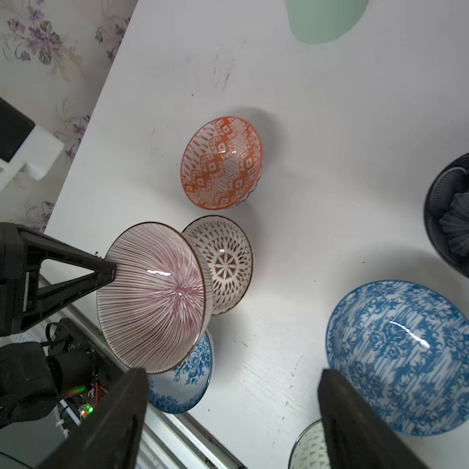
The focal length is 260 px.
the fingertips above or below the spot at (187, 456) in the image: above
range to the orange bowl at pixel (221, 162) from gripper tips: 0.323 m
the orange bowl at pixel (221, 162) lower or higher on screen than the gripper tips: higher
